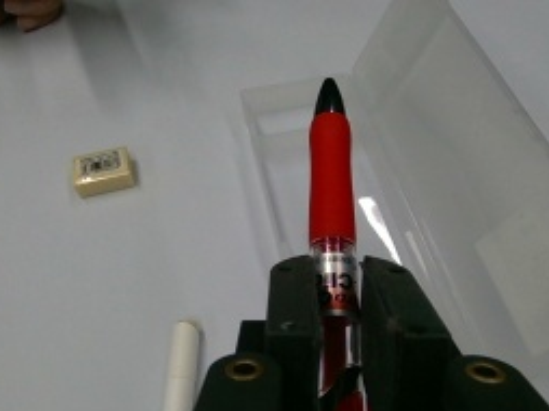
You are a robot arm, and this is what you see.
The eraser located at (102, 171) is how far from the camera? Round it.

Close to 27cm.

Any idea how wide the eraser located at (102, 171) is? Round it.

Probably around 3cm.

